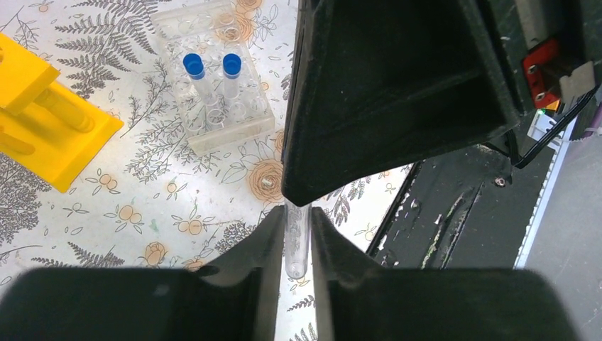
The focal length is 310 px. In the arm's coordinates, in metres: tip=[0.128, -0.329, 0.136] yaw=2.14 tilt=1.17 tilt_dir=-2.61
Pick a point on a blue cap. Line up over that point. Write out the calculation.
Blue cap: at (193, 63)
Spot straight below the gripper: (298, 212)
Error right in the image ≈ -0.071 m
Error up in the image ≈ 0.108 m
Image right, in the arm's axes = (cos(yaw), sin(yaw)) = (cos(2.14), sin(2.14)) = (-0.539, 0.842)
Image up, in the arm's axes = (-sin(yaw), cos(yaw)) = (-0.842, -0.539)
Move = error right × image right + error up × image up = -0.071 × (-0.539, 0.842) + 0.108 × (-0.842, -0.539) = (-0.053, -0.118) m
New position = tip + move = (0.128, -0.329) + (-0.053, -0.118) = (0.075, -0.447) m
Distance to move = √((-0.053)² + (-0.118)²) = 0.129 m
Lined up already (within 0.02 m)? 0.129 ≥ 0.02, so no
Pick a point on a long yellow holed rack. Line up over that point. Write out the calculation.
Long yellow holed rack: at (57, 129)
Spot straight below the gripper: (298, 212)
Error right in the image ≈ -0.200 m
Error up in the image ≈ 0.085 m
Image right, in the arm's axes = (cos(yaw), sin(yaw)) = (cos(2.14), sin(2.14)) = (-0.539, 0.842)
Image up, in the arm's axes = (-sin(yaw), cos(yaw)) = (-0.842, -0.539)
Move = error right × image right + error up × image up = -0.200 × (-0.539, 0.842) + 0.085 × (-0.842, -0.539) = (0.036, -0.214) m
New position = tip + move = (0.128, -0.329) + (0.036, -0.214) = (0.164, -0.543) m
Distance to move = √(0.036² + (-0.214)²) = 0.217 m
Lined up already (within 0.02 m)? 0.217 ≥ 0.02, so no
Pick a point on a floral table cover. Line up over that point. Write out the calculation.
Floral table cover: at (160, 206)
Spot straight below the gripper: (298, 212)
Error right in the image ≈ -0.109 m
Error up in the image ≈ 0.024 m
Image right, in the arm's axes = (cos(yaw), sin(yaw)) = (cos(2.14), sin(2.14)) = (-0.539, 0.842)
Image up, in the arm's axes = (-sin(yaw), cos(yaw)) = (-0.842, -0.539)
Move = error right × image right + error up × image up = -0.109 × (-0.539, 0.842) + 0.024 × (-0.842, -0.539) = (0.039, -0.105) m
New position = tip + move = (0.128, -0.329) + (0.039, -0.105) = (0.167, -0.434) m
Distance to move = √(0.039² + (-0.105)²) = 0.112 m
Lined up already (within 0.02 m)? 0.112 ≥ 0.02, so no
